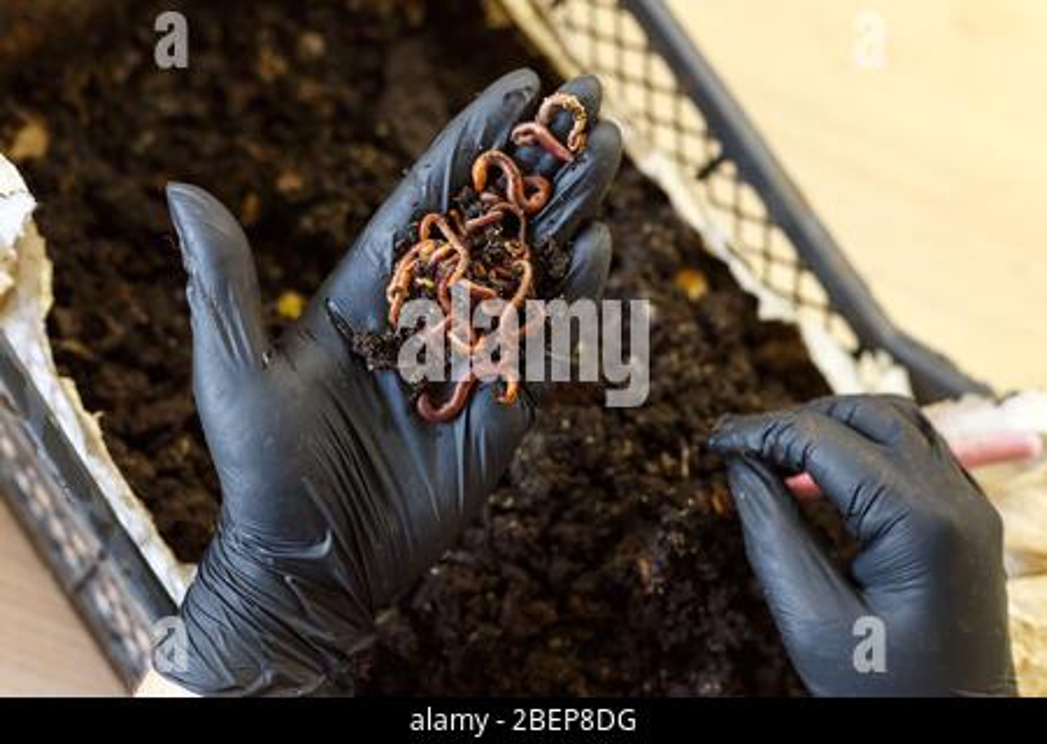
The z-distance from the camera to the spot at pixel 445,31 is 28.9 in.
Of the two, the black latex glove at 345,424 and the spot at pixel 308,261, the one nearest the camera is the black latex glove at 345,424.
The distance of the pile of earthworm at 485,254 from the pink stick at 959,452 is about 7.6 in.
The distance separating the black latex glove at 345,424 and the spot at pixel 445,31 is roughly 8.1 in.
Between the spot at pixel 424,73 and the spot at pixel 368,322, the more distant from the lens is the spot at pixel 424,73.
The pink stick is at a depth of 26.0 in.
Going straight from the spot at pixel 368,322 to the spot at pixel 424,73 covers 6.4 in.
